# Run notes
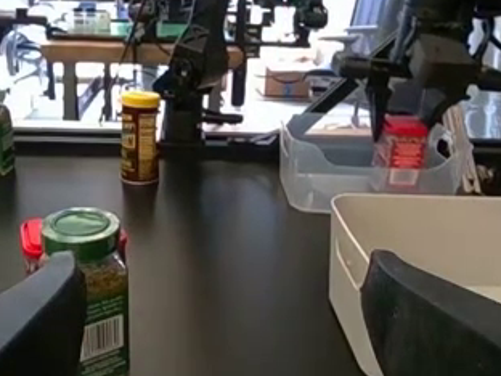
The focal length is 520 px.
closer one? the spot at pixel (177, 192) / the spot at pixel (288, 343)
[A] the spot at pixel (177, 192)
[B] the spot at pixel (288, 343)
B
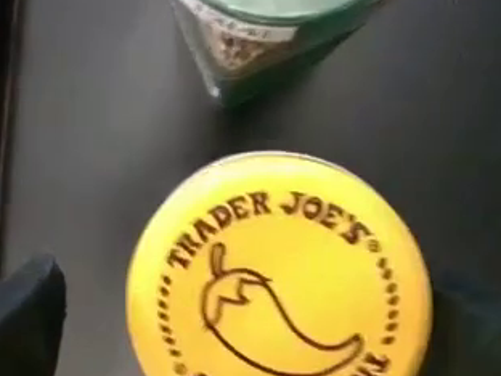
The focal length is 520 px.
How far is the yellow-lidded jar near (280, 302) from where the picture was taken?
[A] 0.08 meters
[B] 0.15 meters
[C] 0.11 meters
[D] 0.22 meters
A
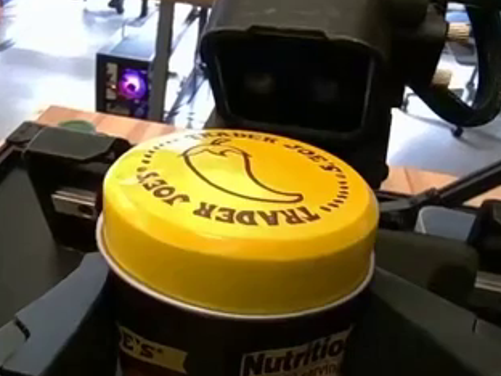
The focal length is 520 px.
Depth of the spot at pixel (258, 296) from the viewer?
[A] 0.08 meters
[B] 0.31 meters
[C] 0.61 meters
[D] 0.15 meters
A
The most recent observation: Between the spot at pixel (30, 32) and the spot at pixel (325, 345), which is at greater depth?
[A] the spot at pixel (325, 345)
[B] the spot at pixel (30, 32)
B
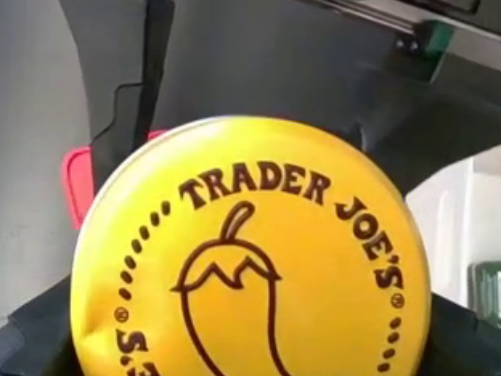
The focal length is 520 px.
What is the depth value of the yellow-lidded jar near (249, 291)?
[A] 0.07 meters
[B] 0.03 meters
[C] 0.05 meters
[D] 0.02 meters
A
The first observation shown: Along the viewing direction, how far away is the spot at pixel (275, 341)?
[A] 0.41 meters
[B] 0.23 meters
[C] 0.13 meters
A
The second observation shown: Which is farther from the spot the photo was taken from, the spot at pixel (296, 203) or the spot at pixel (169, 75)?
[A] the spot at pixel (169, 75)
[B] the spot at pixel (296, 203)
A
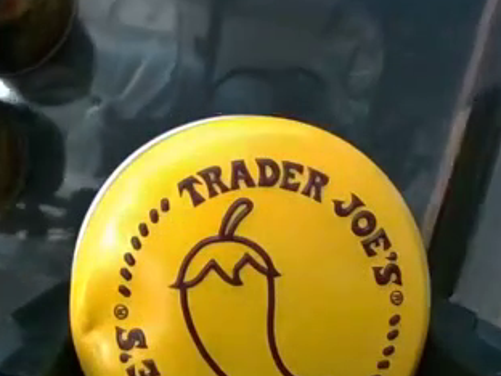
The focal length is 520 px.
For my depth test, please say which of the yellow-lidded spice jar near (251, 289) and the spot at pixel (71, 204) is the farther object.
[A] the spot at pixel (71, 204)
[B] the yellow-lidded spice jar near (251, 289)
A
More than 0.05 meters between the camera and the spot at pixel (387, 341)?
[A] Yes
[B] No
A
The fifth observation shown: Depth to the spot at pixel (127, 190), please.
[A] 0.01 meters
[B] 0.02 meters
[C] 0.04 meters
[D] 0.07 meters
D
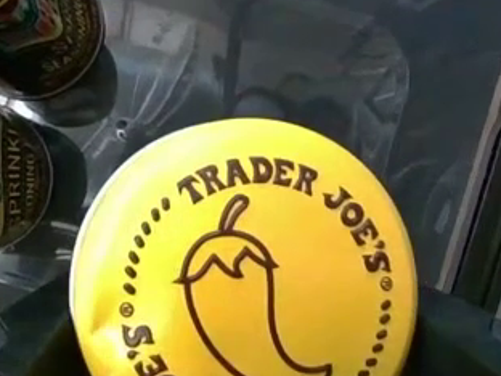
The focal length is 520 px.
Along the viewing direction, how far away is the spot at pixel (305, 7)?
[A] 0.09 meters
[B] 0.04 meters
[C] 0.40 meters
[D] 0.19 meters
D
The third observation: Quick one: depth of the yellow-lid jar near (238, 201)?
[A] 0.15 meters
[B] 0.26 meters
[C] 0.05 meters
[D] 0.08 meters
D
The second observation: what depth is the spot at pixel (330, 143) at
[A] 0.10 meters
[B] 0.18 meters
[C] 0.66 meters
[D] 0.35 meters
B
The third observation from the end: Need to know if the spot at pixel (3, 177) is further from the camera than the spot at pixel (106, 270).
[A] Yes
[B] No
A
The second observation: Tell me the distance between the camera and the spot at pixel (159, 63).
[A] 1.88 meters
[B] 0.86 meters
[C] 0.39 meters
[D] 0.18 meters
D
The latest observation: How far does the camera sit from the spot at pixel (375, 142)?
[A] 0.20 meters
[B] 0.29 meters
A
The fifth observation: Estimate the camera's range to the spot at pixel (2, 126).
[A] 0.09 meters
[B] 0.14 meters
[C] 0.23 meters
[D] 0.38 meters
B
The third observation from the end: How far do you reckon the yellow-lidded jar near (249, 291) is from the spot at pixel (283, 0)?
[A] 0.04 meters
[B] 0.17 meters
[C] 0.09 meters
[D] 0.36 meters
D
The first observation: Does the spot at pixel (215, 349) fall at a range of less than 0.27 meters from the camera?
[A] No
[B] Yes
A
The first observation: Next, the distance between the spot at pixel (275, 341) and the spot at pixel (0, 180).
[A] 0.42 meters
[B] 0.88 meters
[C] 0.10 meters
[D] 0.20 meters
A
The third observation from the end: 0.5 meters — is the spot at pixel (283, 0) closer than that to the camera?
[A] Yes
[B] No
A
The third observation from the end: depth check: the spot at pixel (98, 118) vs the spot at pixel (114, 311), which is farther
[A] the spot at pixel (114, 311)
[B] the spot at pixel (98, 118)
B
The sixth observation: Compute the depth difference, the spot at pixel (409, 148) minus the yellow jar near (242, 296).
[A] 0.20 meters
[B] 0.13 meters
B
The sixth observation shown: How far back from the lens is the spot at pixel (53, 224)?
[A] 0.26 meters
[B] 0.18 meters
B
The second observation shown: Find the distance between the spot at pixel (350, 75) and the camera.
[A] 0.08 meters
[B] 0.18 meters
B
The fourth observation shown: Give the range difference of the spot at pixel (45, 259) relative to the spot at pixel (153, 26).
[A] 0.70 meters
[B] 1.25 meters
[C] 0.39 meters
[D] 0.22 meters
D
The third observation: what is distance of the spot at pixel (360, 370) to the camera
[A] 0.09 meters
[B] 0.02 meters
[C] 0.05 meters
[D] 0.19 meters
A
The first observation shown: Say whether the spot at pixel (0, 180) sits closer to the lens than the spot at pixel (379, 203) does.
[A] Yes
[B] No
B
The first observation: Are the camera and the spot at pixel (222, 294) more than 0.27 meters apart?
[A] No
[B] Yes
B
